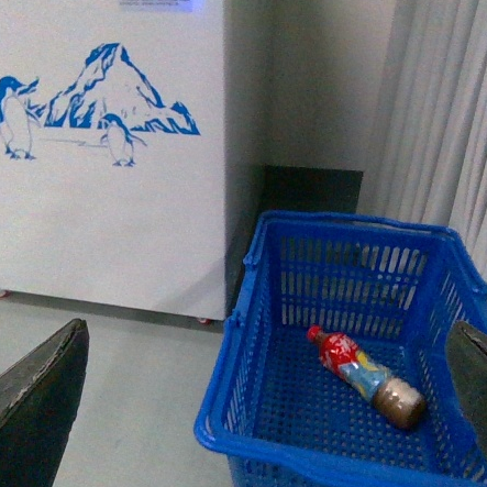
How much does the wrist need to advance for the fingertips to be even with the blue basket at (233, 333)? Estimated 31.5 cm.
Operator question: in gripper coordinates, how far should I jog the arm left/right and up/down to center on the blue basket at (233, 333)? You'd move 0.2 cm to the left and 28.6 cm down.
